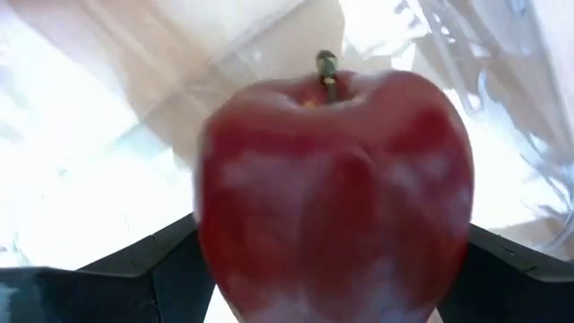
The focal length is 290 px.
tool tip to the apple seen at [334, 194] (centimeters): 5.2
